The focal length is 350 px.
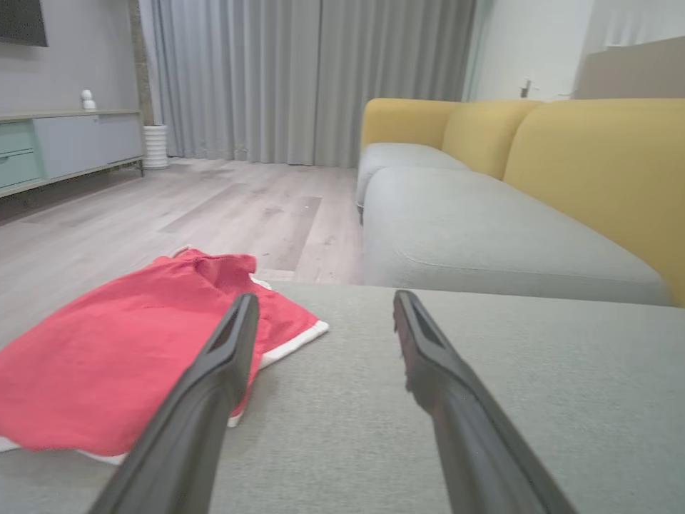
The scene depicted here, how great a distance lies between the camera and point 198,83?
3.58 metres

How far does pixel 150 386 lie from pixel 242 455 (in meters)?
0.08

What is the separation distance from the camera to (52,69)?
7.312 feet

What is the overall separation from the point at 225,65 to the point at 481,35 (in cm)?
241.3

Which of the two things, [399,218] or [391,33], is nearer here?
[399,218]

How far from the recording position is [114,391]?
0.734 feet

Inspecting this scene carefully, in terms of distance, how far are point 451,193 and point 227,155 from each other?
3.32m

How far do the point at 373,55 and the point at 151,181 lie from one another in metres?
2.39

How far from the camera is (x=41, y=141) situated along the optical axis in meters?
1.78

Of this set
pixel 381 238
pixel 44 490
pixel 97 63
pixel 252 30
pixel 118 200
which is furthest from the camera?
pixel 252 30

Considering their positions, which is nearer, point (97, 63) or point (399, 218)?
point (399, 218)

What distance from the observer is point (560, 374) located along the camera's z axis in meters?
0.32

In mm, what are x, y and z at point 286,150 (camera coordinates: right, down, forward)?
(-614, -1159, 3810)

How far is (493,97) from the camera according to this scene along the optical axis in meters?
2.69

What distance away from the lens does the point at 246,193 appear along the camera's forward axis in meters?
2.49

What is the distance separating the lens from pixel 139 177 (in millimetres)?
2758

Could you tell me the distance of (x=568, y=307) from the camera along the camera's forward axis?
458 millimetres

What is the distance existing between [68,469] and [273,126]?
3865 millimetres

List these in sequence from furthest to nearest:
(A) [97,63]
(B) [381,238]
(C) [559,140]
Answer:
(A) [97,63], (C) [559,140], (B) [381,238]

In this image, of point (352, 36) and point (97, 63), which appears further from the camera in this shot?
point (352, 36)

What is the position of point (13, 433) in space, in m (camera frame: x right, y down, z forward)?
(-0.224, 0.120, 0.211)

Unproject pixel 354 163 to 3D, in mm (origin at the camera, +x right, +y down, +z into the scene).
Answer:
(120, -1003, 3820)

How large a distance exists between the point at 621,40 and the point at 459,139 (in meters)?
0.92
